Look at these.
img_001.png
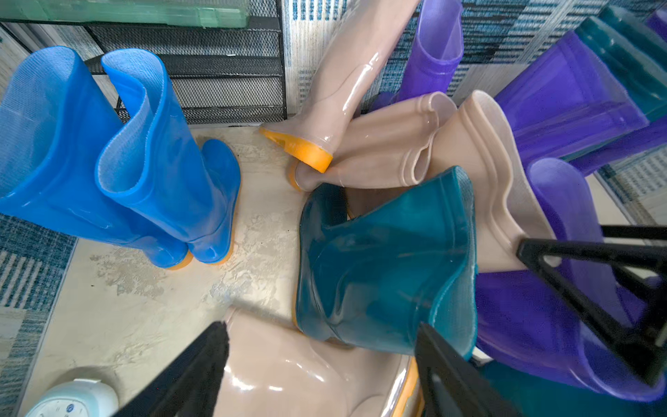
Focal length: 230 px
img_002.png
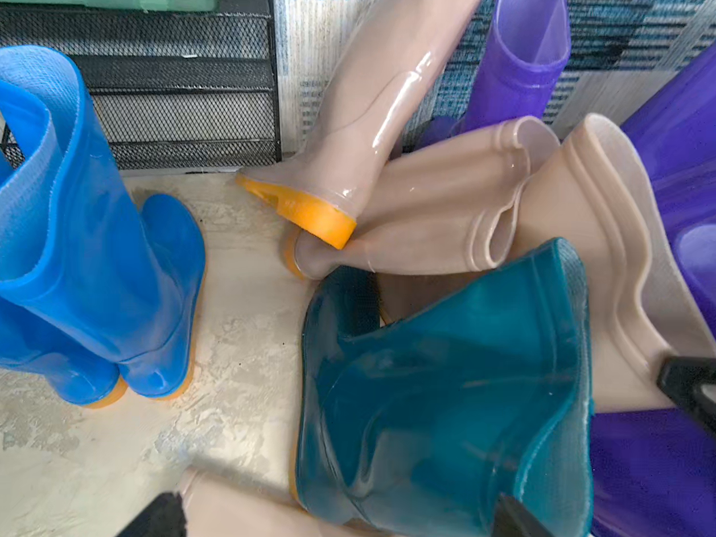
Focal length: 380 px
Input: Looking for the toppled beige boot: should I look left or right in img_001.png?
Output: Right
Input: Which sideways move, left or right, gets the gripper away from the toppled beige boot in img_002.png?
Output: Left
